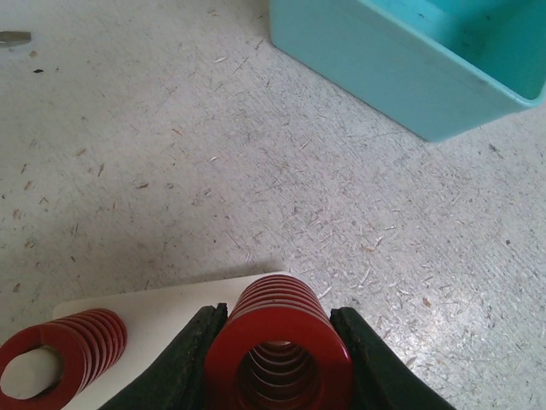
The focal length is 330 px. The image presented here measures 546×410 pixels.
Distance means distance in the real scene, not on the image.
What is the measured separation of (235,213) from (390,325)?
111 mm

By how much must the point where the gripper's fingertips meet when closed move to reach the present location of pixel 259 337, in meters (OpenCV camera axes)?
(-0.005, -0.006, -0.024)

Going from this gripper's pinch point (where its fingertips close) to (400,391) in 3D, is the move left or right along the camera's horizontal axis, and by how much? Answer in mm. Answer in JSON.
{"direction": "right", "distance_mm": 19}

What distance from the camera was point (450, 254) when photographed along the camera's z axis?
0.205 m

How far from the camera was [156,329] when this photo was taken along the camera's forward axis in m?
0.170

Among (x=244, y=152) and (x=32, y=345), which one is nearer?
(x=32, y=345)

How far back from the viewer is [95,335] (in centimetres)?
13.1

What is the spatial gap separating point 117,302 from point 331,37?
0.182 m

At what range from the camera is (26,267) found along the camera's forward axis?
17.7 cm

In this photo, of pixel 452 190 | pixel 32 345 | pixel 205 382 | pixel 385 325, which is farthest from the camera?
pixel 452 190

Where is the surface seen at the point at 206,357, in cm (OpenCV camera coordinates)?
(-1.5, 3.0, 6.8)

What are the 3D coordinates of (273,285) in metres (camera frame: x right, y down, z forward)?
(-0.001, 0.022, 0.097)

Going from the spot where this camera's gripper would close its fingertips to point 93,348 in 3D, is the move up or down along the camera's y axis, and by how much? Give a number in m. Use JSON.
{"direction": "down", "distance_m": 0.019}

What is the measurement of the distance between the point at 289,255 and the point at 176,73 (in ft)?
0.435

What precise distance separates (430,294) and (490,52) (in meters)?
0.163

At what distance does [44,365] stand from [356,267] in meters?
0.153

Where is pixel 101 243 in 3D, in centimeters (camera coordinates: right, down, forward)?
(-9.8, 1.9, 18.3)

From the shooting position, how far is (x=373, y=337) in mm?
70

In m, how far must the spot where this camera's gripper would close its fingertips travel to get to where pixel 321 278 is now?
0.101

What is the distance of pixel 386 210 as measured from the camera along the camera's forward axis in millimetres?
206

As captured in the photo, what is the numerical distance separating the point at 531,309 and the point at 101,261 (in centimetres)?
25.7

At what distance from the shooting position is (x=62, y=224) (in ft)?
0.599

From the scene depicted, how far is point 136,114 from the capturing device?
7.84 inches

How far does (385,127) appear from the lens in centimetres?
21.6

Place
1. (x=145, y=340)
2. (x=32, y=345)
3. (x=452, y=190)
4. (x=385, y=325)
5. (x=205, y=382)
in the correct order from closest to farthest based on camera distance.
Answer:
(x=205, y=382) < (x=32, y=345) < (x=145, y=340) < (x=385, y=325) < (x=452, y=190)

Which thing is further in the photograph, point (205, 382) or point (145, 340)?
point (145, 340)
